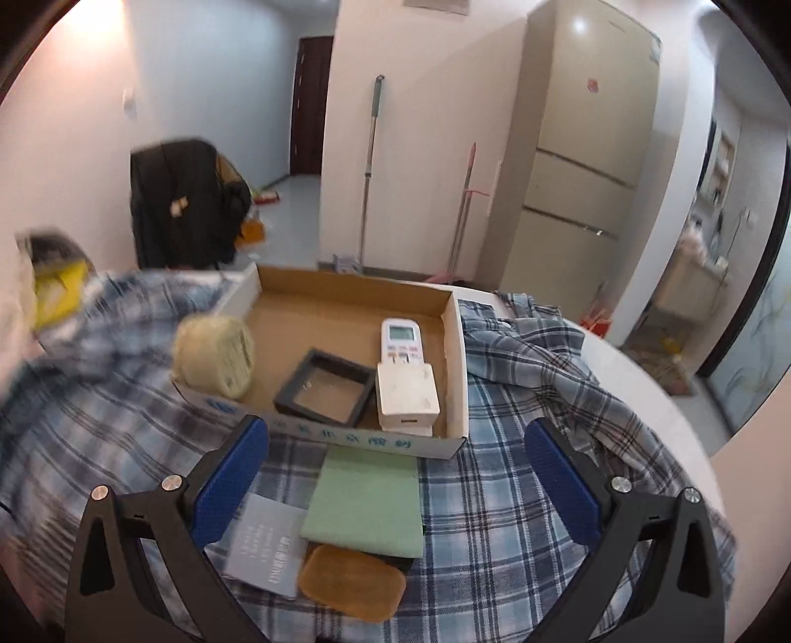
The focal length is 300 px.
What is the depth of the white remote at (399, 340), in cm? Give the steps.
Actual size ≈ 3.9 cm
Opposite edges: (381, 340), (421, 341)
Apparent size = √((421 - 381)² + (341 - 340)²) = 40 px
Distance = focal length × actual size / apparent size = 300 × 3.9 / 40 = 29.2 cm
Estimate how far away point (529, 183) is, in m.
0.980
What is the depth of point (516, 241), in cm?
113.9
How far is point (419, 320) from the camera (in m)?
0.347
